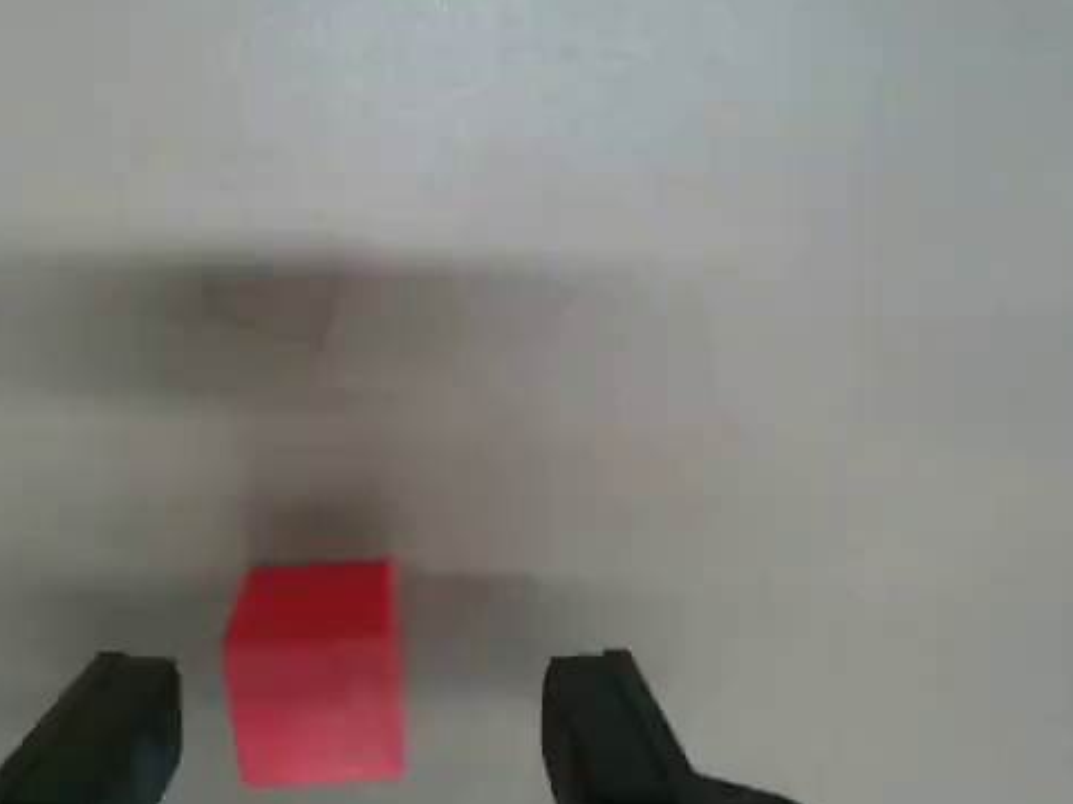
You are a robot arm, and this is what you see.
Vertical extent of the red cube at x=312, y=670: 3.4 centimeters
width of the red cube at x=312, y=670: 3.5 centimeters
